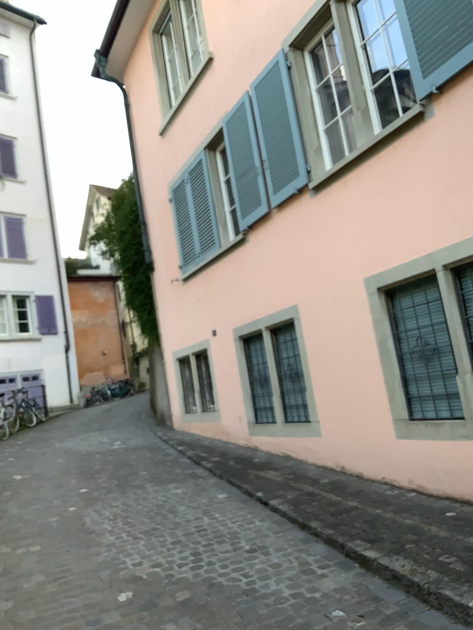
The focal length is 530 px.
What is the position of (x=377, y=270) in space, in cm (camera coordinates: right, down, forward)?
(118, -36, 450)

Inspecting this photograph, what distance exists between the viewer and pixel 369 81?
4.50 metres

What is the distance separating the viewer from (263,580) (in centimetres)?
323

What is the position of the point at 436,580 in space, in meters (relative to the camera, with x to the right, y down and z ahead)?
(1.07, 1.44, 2.86)

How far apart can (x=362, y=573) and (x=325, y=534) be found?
0.58 meters

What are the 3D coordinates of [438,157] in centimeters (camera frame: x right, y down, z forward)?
(147, -114, 388)

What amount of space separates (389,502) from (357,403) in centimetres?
107

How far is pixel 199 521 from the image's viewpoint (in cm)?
433

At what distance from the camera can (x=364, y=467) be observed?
4902 mm

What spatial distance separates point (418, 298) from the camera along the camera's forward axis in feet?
14.1

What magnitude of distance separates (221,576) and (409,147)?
3372 mm

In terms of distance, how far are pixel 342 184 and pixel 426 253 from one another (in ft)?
3.91

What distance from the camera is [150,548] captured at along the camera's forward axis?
387 centimetres

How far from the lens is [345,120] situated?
483 centimetres

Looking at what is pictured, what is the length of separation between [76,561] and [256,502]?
162cm

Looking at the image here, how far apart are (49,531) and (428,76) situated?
4.62 metres

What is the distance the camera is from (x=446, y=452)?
404 centimetres

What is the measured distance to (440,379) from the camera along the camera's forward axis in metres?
4.12
